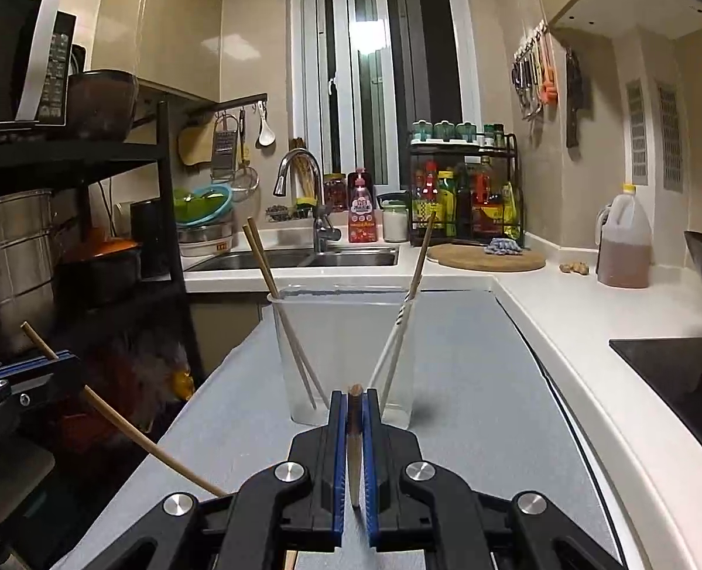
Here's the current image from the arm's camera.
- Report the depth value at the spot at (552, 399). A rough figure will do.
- 0.39 m
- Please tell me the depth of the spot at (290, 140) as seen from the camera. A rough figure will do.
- 1.36 m
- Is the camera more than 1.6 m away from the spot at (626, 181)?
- no
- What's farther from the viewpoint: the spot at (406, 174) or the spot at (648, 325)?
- the spot at (406, 174)
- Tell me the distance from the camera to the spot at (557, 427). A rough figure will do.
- 0.33 m
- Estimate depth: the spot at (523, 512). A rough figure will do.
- 0.06 m
